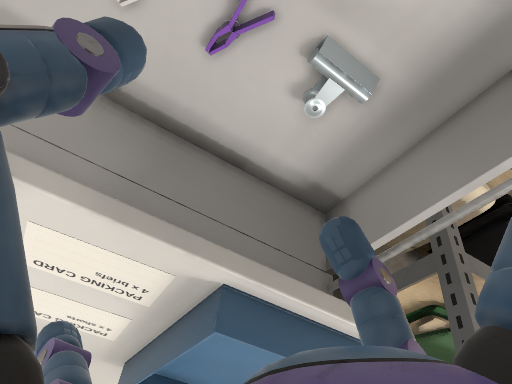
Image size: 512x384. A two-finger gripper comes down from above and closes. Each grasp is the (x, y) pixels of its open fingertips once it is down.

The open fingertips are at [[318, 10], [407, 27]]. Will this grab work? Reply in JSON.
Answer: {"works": false, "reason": "misses"}

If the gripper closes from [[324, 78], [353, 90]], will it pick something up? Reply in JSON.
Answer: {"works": false, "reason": "finger_hits_object"}

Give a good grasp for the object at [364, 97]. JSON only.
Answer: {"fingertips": [[301, 68], [375, 99]]}

